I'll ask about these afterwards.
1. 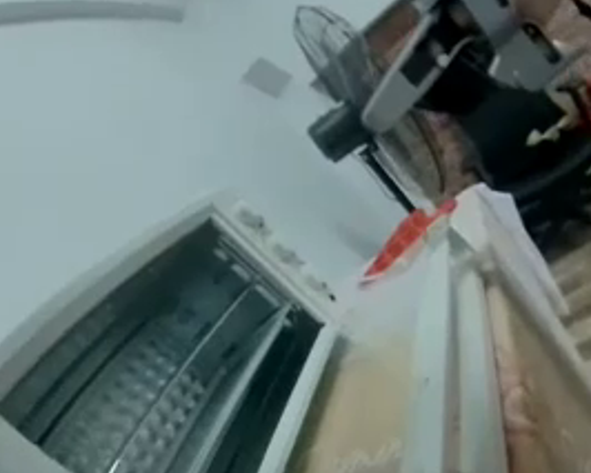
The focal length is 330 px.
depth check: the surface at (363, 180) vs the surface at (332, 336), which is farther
surface at (363, 180)
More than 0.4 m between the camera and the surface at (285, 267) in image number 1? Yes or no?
Yes
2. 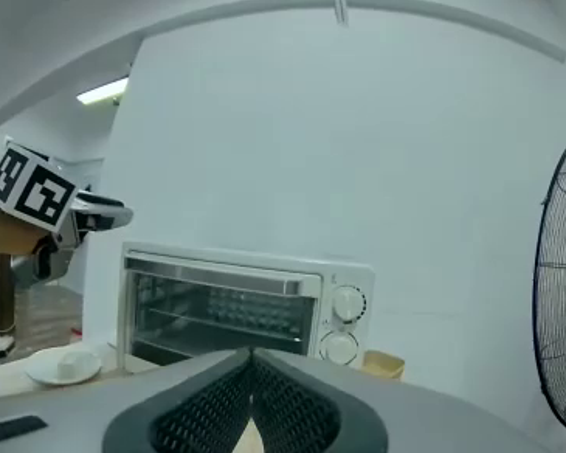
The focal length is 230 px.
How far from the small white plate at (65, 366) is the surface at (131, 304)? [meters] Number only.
0.20
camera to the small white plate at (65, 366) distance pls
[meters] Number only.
0.29
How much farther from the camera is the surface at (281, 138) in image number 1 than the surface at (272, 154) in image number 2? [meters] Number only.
0.90
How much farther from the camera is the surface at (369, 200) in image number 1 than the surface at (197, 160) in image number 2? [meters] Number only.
1.07
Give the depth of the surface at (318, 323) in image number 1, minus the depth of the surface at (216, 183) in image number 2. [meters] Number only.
-0.32
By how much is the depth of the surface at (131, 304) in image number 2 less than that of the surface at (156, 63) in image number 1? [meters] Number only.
1.01
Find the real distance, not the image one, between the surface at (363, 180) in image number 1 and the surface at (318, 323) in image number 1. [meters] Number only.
1.50
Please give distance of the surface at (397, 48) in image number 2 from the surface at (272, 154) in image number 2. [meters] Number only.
0.67
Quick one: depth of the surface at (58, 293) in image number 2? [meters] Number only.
2.62
